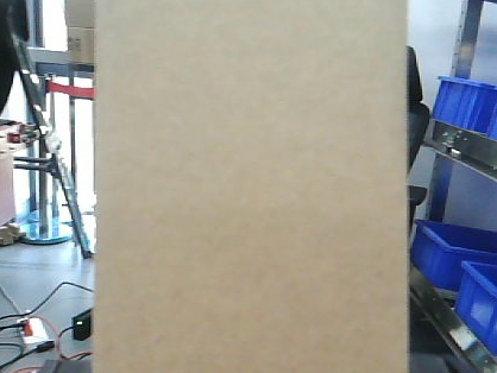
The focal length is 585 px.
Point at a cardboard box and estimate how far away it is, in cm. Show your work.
Pixel: (252, 230)
Opposite edges: (95, 255), (407, 255)
Span in the image = 407 - 95 = 312 px
Real span ≈ 4.4 cm
Distance from the camera = focal length · real span / span in the image = 585 · 4.4 / 312 = 8.2 cm
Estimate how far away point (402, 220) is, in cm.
8.3
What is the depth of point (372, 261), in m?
0.082
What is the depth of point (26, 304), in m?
2.506
